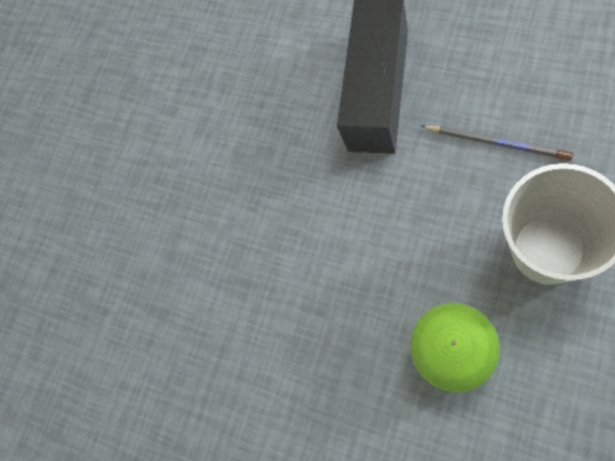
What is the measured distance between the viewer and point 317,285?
1.624ft

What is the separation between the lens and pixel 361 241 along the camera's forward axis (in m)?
0.496

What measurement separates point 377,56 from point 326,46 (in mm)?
90

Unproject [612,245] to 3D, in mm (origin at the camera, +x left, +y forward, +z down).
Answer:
(-198, 389, 10)

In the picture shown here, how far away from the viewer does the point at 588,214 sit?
42.4cm

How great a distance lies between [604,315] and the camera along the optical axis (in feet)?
1.438

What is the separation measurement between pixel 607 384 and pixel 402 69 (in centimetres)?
29.1

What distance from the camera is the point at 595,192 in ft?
1.311

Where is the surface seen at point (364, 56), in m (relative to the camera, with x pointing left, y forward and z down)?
(-0.046, 0.480, -0.140)

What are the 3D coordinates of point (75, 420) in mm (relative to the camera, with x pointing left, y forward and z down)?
(192, 514, 157)

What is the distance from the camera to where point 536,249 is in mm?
457

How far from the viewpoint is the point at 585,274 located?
373mm

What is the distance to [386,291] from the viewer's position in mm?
480

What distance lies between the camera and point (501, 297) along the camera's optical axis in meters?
0.459
